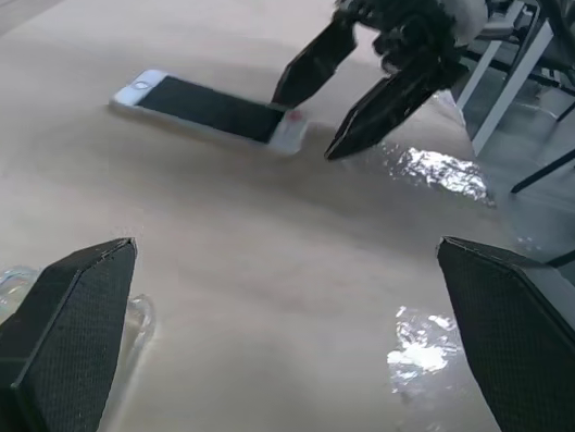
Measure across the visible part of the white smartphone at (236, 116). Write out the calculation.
Physical size ≈ 12.1 cm
Edges: (126, 86), (303, 134)
Size in pixels = √((303 - 126)² + (134 - 86)²) = 183 px
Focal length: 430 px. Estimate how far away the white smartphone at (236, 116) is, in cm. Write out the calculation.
Distance from the camera = focal length × physical size / size in pixels = 430 × 12.1 / 183 = 28.4 cm
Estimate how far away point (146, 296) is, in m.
0.168
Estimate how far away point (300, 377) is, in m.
0.153
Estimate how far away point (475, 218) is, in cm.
24.2
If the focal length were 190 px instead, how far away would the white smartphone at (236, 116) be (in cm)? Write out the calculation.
Distance from the camera = focal length × physical size / size in pixels = 190 × 12.1 / 183 = 12.6 cm
